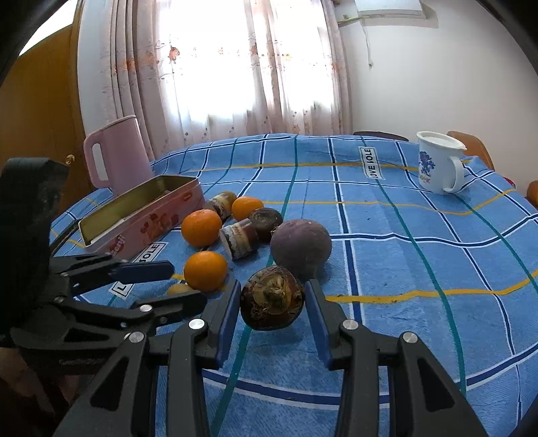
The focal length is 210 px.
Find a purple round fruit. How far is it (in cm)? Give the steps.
Position in the image: (301, 244)
Opposite edges: (276, 229), (325, 261)
Size in pixels = sqrt((325 - 276)**2 + (261 - 229)**2) = 59 px
Real size ~ 4.6 cm
Depth = focal length * real size / size in pixels = 210 * 4.6 / 59 = 16.4 cm
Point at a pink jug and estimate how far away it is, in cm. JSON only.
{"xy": [114, 152], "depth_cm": 40.1}
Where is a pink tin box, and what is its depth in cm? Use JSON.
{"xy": [139, 216], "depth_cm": 22.4}
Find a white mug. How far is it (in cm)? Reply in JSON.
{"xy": [439, 152], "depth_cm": 23.2}
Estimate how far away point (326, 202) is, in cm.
27.3
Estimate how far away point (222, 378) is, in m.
0.104
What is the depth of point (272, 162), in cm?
42.6
